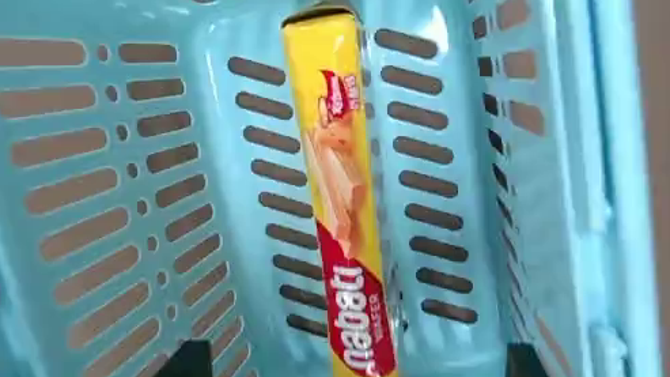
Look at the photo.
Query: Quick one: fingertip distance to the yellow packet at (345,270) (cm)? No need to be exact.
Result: 9 centimeters
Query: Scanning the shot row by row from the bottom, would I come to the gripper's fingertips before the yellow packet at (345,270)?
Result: yes
